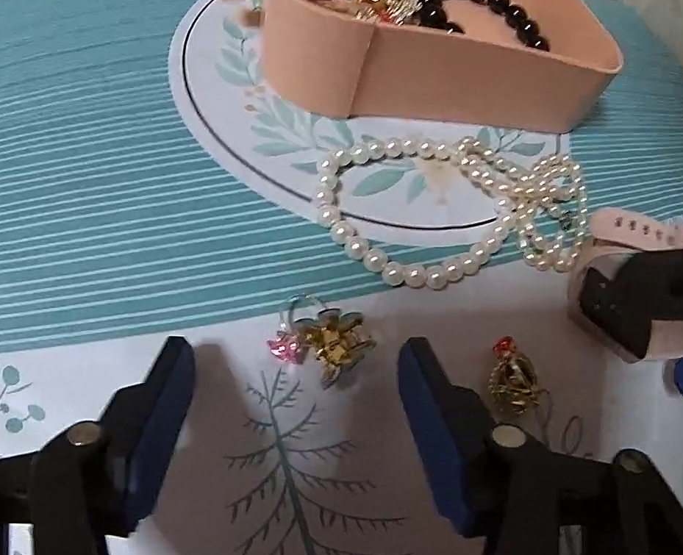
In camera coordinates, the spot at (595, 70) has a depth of 6 inches.
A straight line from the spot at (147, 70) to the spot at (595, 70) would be 8 inches long.
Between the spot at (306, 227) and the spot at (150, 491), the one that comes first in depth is the spot at (150, 491).
